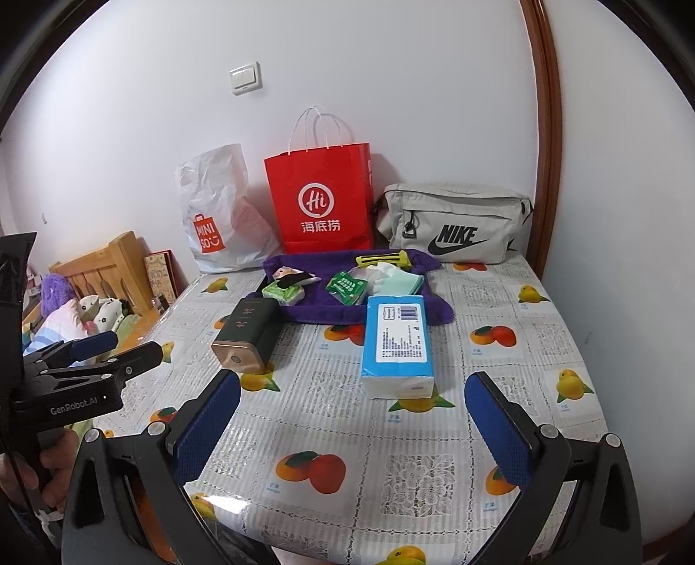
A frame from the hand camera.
Input: Which of these is closer to the viewer: the purple towel at pixel (313, 310) or the spot at (354, 135)? Answer in a sentence.
Output: Of the two, the purple towel at pixel (313, 310) and the spot at (354, 135), the one nearest the camera is the purple towel at pixel (313, 310).
Input: Find the difference in distance from the camera, the red bag at pixel (323, 203) versus the tissue pack at pixel (396, 343). Answer in a sentence.
Output: The distance from the camera to the red bag at pixel (323, 203) minus the distance to the tissue pack at pixel (396, 343) comes out to 24.5 centimetres.
Input: Which has more distance from the camera: the spot at (541, 274) or the spot at (394, 288)? Answer in a sentence.
Output: Between the spot at (394, 288) and the spot at (541, 274), the more distant from the lens is the spot at (541, 274).
Input: is the spot at (270, 161) further away than 30 centimetres from cam
Output: yes
Input: Determine whether the spot at (504, 149) is located at a distance greater than 100 centimetres from the camera.
Output: no
Input: Where along the depth axis is the spot at (453, 111), counting from the camera? Answer in a sentence.
Output: The camera is separated from the spot at (453, 111) by 52.4 centimetres.
Input: Could you work out the distance between the purple towel at pixel (313, 310) and the red bag at pixel (323, 203)? Answer in a sentence.
Output: The distance separating the purple towel at pixel (313, 310) and the red bag at pixel (323, 203) is roughly 27.1 centimetres.
Input: Tell me how far it is between the tissue pack at pixel (396, 343) and the spot at (394, 288). Answer in a sentence.
Output: Between the tissue pack at pixel (396, 343) and the spot at (394, 288), the distance is 14.7 centimetres.
